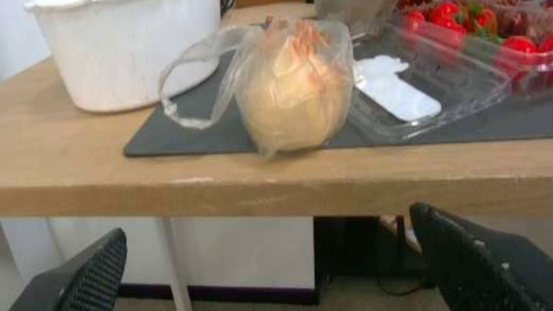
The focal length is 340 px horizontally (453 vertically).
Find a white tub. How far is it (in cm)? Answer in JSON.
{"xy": [114, 30], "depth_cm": 32.6}
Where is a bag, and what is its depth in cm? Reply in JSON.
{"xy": [287, 76], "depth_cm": 22.6}
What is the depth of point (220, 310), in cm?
111.2
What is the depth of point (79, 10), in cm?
31.6
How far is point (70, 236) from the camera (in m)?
1.185
